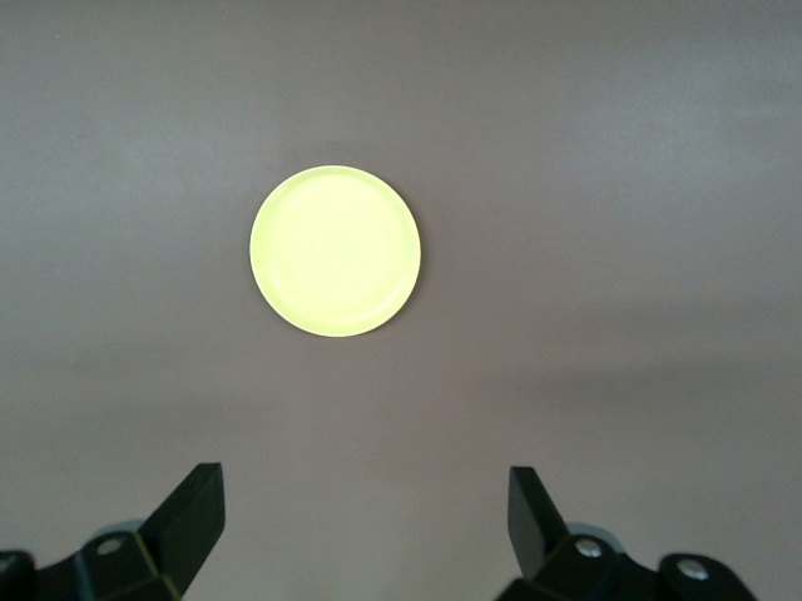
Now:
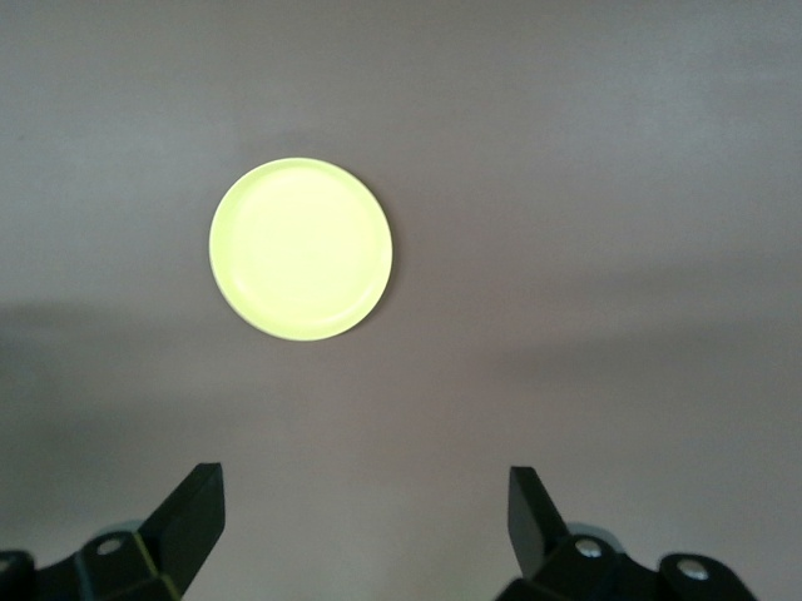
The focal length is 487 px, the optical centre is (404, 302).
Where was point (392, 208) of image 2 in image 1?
[422, 217]
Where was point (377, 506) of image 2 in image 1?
[391, 502]
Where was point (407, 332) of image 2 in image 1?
[430, 334]
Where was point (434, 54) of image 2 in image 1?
[468, 77]
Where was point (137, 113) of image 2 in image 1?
[190, 118]
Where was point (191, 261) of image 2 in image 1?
[230, 257]
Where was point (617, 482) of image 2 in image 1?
[622, 488]
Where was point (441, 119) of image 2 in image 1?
[472, 137]
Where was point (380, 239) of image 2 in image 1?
[409, 245]
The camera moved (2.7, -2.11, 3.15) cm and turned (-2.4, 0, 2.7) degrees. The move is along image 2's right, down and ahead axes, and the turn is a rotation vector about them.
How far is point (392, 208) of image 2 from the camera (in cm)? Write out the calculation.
Same point in image 1: (422, 217)
Lens distortion: small
Corrected for the turn = (422, 217) rotated by (2.4, 0, -2.7) degrees = (418, 195)
Disparity in x = 418 − 392 = 26 px
Pixels from centre = 418 − 404 = 14 px
Depth = (focal length × move right − pixels from centre × move ahead) ÷ disparity = (487 × 2.7 − 14 × 3.15) ÷ 26 = (1314.9 − 44.1) ÷ 26 = 1270.8 ÷ 26 = 48.9 cm
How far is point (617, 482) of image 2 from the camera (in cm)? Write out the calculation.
Same point in image 1: (622, 488)
Lens distortion: small
Corrected for the turn = (622, 488) rotated by (2.4, 0, -2.7) degrees = (627, 455)
Disparity in y = 455 − 482 = -27 px
Pixels from centre = 455 − 302 = 153 px
Depth = (focal length × move down − pixels from centre × move ahead) ÷ disparity = (487 × (-2.11) − 153 × 3.15) ÷ (-27) = (-1027.57 − 481.95) ÷ (-27) = -1509.52 ÷ (-27) = 55.9 cm
